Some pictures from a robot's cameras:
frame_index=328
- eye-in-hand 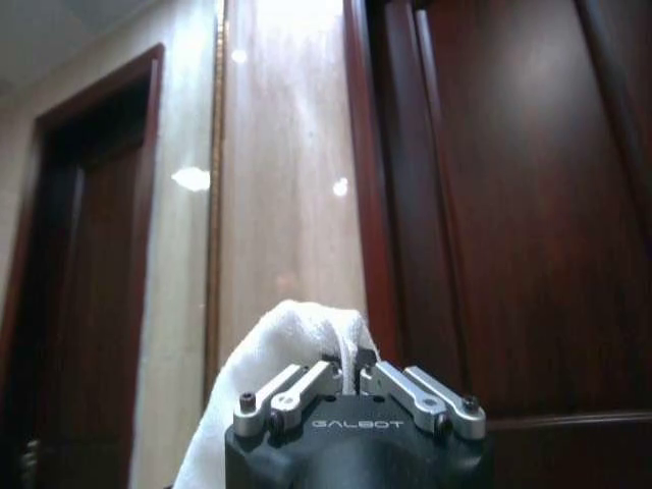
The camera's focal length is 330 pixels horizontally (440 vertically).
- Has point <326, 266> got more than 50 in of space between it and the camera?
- Nope.
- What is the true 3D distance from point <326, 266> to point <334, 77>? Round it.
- 17 in.
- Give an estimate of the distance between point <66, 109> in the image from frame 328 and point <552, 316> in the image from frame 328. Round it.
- 74 in.
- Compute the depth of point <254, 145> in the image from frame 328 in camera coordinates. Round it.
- 40 in.
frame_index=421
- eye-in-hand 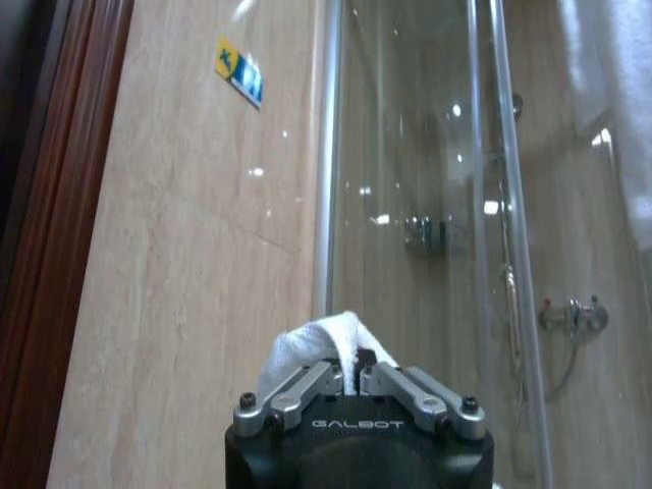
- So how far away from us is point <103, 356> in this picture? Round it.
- 16 in.
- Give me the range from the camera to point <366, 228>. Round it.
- 32 in.
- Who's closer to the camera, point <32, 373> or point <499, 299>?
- Point <32, 373>.
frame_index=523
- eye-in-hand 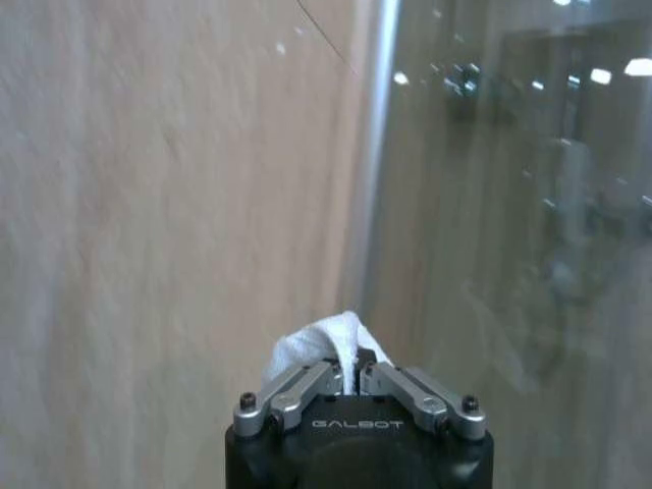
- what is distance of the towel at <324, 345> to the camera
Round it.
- 7 in.
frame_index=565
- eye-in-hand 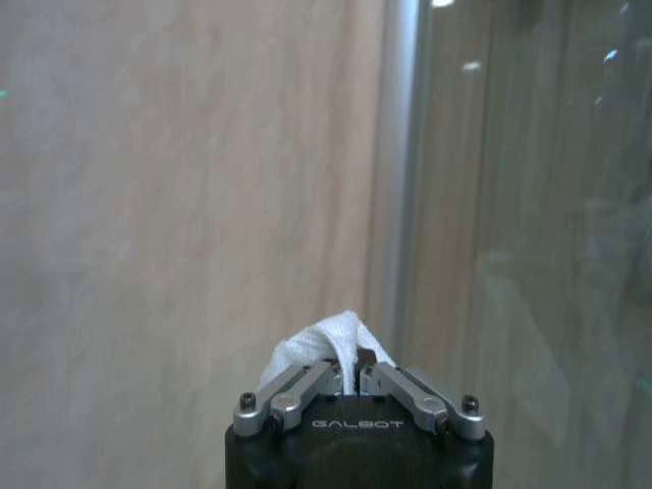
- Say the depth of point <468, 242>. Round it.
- 14 in.
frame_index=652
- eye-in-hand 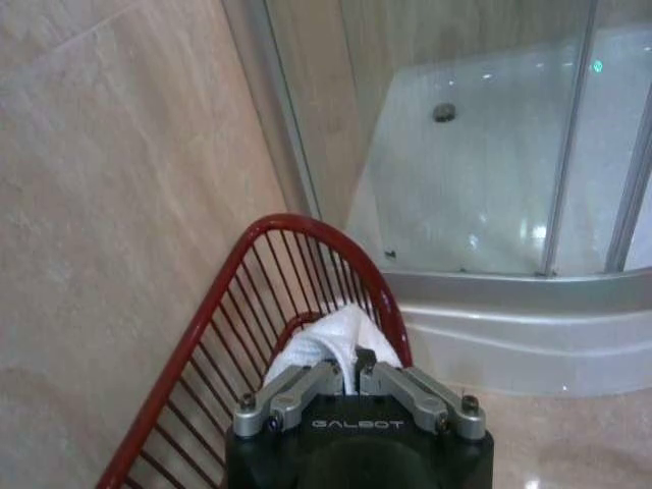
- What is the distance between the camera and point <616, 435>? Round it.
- 18 in.
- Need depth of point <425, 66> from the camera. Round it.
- 14 in.
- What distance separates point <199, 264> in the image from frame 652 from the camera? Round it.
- 13 in.
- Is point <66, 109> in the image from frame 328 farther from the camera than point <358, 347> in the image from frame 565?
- Yep.
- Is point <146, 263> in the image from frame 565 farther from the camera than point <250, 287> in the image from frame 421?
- Nope.
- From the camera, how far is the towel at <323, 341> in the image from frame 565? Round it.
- 7 in.
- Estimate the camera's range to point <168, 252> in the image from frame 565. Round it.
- 8 in.
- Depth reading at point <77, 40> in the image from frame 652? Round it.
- 9 in.
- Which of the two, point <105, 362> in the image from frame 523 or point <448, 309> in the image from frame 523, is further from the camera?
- Point <448, 309> in the image from frame 523.
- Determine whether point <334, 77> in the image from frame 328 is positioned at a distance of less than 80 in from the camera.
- Yep.
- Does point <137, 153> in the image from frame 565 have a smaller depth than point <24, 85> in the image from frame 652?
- Yep.
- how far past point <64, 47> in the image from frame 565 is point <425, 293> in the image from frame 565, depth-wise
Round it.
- 9 in.
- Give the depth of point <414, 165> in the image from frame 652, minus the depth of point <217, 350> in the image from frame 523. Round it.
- 5 in.
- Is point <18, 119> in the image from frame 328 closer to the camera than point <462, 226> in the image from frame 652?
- Nope.
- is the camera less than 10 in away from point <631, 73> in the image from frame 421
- Nope.
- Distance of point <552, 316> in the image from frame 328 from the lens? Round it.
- 28 in.
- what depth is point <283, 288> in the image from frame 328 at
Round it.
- 35 in.
